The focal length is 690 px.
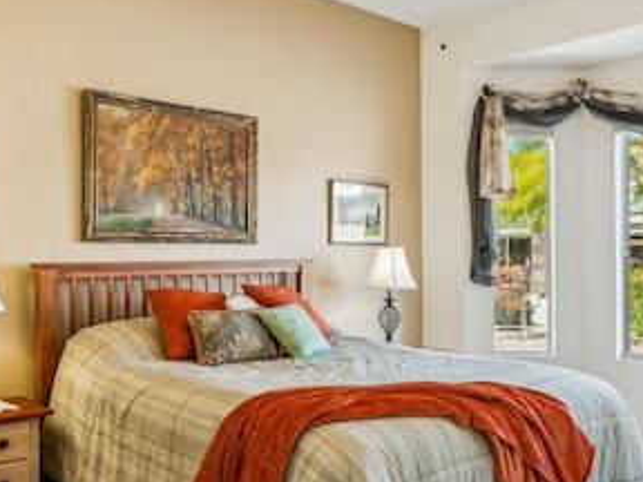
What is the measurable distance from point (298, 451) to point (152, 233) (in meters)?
2.24

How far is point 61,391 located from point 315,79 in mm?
2557

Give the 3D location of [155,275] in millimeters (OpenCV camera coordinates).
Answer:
(-896, 194, 3965)

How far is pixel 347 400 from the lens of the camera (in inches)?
89.7

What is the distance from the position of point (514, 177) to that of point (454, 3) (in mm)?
1339

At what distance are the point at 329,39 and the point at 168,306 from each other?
2.27 metres

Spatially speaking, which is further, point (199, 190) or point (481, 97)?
point (481, 97)

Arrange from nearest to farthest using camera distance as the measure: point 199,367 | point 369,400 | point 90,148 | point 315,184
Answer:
point 369,400
point 199,367
point 90,148
point 315,184

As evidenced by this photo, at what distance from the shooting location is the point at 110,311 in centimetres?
380

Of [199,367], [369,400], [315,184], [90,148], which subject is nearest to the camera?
[369,400]

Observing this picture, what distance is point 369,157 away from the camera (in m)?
5.06

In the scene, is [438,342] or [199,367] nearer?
[199,367]

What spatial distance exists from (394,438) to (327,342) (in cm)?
172

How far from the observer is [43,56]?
369cm

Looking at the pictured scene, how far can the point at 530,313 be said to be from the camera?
5.08 meters

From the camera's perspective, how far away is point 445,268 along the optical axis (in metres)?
5.13

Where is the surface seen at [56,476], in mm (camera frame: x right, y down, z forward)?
(-1187, 1078, 3319)

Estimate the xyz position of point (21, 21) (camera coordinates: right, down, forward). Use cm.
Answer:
(-145, -108, 362)

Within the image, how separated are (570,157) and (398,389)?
123 inches

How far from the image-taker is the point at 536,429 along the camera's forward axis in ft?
7.62

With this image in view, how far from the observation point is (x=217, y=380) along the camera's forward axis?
2835 millimetres

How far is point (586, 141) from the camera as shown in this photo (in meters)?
4.92
